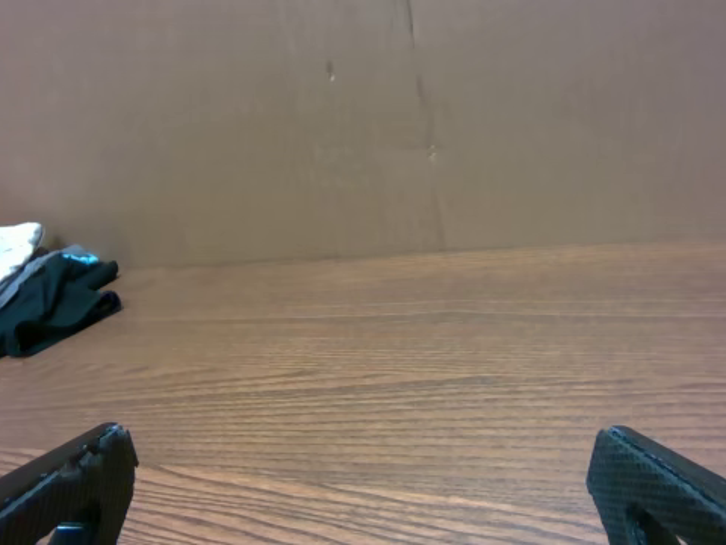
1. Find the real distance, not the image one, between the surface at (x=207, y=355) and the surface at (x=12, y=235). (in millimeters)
470 millimeters or so.
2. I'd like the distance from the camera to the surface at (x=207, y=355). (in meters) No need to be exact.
0.51 meters, roughly.
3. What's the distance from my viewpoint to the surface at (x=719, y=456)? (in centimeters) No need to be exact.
Somewhere near 29 centimeters.
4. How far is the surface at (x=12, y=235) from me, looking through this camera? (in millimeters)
Maybe 750 millimeters.
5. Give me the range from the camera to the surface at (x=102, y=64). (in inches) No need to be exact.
Maybe 25 inches.
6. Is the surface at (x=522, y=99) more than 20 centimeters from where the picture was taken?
yes
